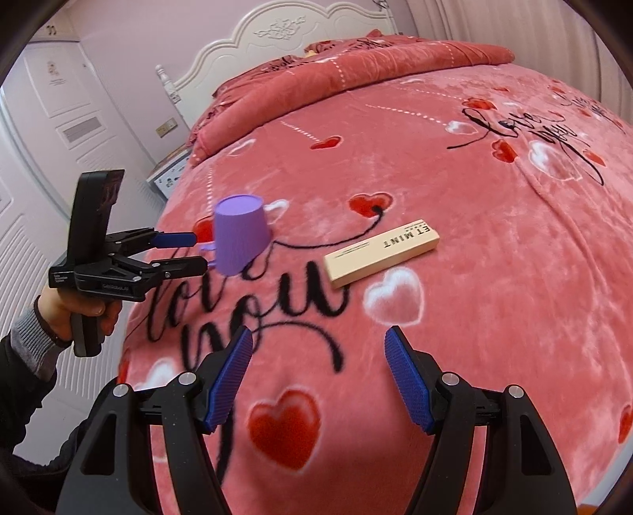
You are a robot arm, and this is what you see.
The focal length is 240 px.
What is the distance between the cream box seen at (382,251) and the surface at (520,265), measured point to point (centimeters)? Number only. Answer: 11.8
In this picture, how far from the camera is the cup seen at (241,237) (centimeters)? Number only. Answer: 23.4
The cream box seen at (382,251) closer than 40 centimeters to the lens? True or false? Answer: True
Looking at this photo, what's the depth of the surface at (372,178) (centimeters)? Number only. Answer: 27.4
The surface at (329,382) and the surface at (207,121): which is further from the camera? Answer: surface at (207,121)
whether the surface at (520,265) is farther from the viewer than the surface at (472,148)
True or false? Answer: False
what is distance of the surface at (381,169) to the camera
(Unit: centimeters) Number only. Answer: 28.2
